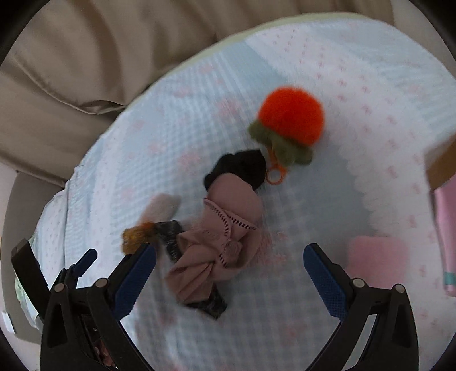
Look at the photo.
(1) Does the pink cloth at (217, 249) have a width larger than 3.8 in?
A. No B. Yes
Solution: A. No
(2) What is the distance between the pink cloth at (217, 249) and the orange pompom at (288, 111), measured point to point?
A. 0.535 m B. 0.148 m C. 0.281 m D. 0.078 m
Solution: B. 0.148 m
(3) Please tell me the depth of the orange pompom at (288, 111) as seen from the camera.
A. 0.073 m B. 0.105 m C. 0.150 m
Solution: C. 0.150 m
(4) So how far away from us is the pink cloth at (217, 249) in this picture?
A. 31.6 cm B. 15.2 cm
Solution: B. 15.2 cm
